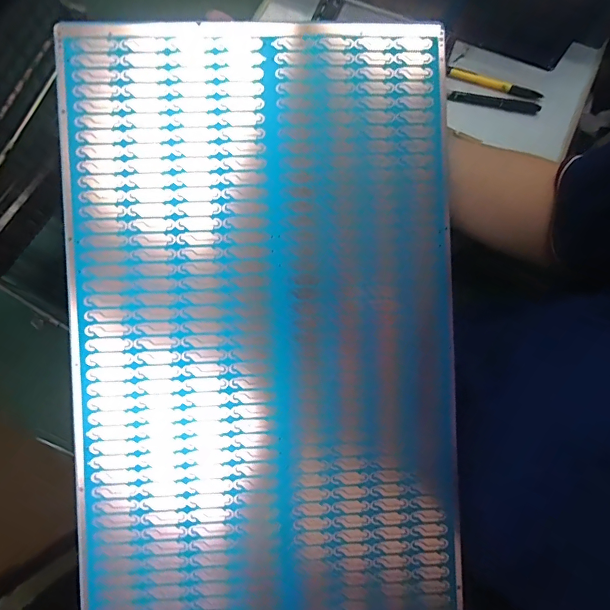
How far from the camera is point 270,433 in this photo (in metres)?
0.329

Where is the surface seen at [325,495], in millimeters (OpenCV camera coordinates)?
(17, 157, 329)

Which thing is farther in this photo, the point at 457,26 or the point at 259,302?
the point at 457,26

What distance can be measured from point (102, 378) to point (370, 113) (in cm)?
30.5

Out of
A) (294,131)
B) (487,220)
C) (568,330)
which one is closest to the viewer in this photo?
(568,330)

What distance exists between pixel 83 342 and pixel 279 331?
6.19 inches

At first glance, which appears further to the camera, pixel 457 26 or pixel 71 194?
pixel 457 26

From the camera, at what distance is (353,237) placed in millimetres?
335

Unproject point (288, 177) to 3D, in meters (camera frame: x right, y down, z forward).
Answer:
(-0.013, -0.103, 0.334)

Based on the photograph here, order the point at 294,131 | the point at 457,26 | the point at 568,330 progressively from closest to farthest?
the point at 568,330
the point at 294,131
the point at 457,26

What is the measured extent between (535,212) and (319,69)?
8.44 inches

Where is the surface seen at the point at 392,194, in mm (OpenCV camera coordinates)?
(71, -90, 339)

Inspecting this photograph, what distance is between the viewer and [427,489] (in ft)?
1.108

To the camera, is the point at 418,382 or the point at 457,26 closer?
the point at 418,382

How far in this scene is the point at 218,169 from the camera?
32.9cm

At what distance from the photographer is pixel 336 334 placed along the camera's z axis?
33.6cm

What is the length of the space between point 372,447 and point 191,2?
7.675ft

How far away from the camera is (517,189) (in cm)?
35.4

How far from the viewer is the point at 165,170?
0.326 metres

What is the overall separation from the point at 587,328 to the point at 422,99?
0.216 m

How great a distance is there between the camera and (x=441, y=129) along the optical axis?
0.345 m

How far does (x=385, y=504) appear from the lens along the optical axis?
334mm

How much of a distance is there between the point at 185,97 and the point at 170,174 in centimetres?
6.2
